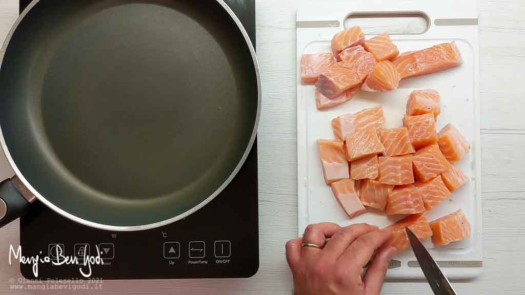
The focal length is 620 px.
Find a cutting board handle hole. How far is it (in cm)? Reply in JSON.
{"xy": [389, 22], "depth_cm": 74.6}
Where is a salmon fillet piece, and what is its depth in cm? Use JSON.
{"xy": [429, 60], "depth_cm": 71.9}
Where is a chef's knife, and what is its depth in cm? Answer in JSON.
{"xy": [430, 268], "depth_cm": 65.9}
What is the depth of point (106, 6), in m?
0.716
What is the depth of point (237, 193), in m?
0.703
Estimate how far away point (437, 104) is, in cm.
71.6
